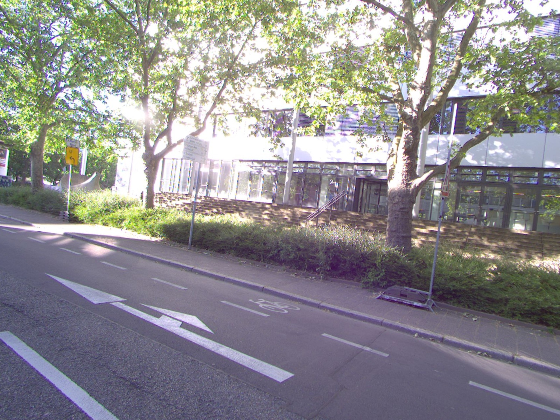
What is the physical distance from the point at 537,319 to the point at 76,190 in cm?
1961

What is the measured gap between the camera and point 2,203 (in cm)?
2070

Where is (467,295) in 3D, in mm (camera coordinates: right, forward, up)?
(3935, 7076, -1725)

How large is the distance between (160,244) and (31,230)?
15.2 feet

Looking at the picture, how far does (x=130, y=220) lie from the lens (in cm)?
1369

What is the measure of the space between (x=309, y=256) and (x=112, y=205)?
1010cm

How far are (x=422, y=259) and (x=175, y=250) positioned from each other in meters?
7.37

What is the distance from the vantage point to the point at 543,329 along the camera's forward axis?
20.4ft

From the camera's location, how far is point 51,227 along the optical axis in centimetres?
1341

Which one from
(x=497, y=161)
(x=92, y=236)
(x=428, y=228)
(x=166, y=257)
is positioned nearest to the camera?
(x=166, y=257)

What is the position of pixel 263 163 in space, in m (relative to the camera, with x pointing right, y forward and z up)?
(-1.24, 26.76, 3.40)

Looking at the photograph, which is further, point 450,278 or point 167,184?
point 167,184

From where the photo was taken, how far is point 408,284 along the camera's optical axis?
25.5 feet

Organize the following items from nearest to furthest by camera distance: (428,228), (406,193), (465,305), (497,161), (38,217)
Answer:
(465,305) → (406,193) → (428,228) → (38,217) → (497,161)

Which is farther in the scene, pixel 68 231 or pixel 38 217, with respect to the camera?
pixel 38 217

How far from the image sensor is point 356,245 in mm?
8876

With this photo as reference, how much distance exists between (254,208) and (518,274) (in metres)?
15.0

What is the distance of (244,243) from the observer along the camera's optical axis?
1063 centimetres

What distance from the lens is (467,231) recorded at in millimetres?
14232

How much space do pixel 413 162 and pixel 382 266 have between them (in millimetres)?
2634

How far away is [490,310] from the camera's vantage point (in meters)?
6.87

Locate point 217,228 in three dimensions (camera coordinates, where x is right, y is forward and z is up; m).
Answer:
(-2.13, 11.82, -0.62)

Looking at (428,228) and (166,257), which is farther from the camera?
(428,228)
